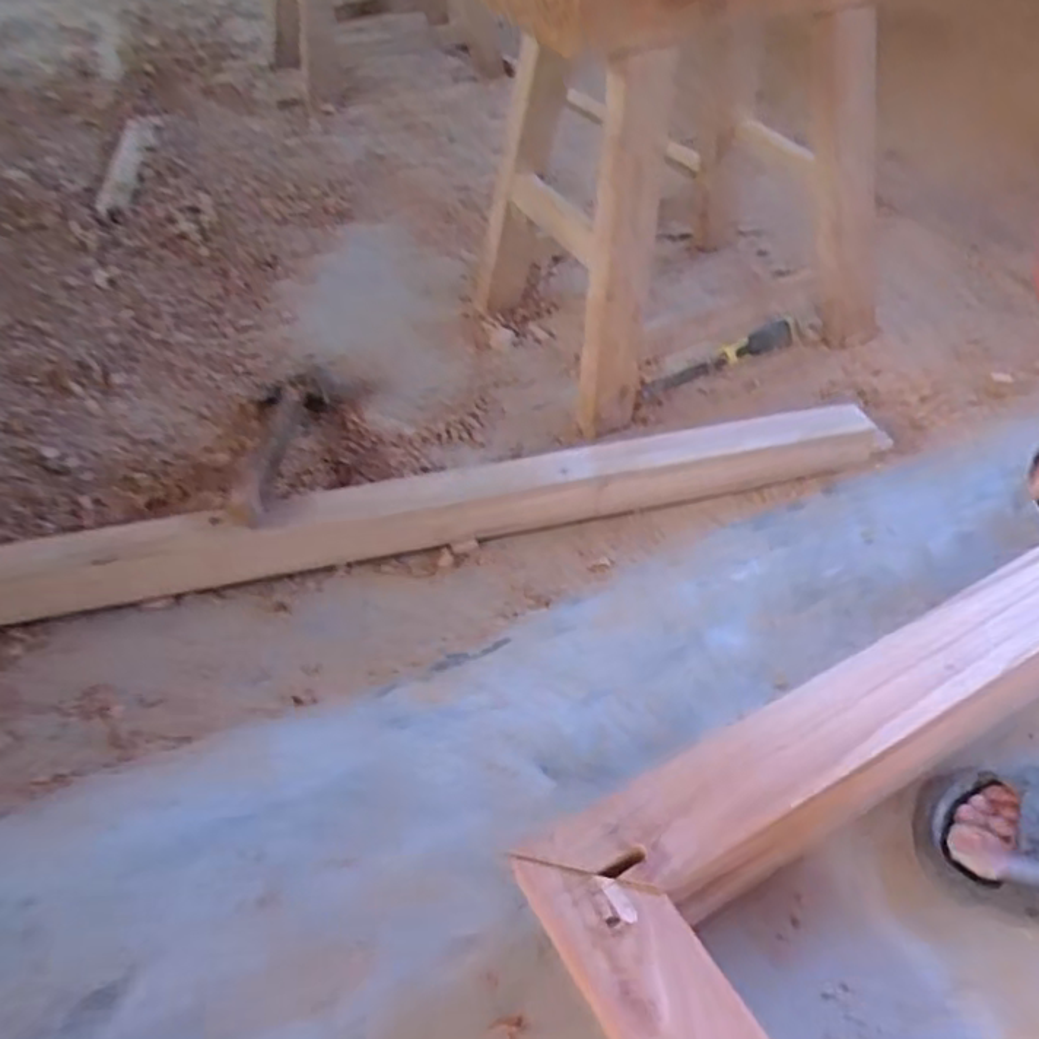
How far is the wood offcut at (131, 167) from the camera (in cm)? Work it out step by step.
Endpoints: (148, 116), (104, 219)
Actual span ≈ 19.7 cm
Span in pixels = √((148 - 104)² + (219 - 116)²) = 112 px
Focal length ≈ 880 px
Distance = focal length · actual span / span in pixels = 880 · 19.7 / 112 = 154.8 cm
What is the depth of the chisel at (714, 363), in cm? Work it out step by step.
Endpoints: (641, 392), (793, 328)
Actual span ≈ 21.9 cm
Span in pixels = √((793 - 641)² + (392 - 328)²) = 165 px
Distance = focal length · actual span / span in pixels = 880 · 21.9 / 165 = 116.8 cm
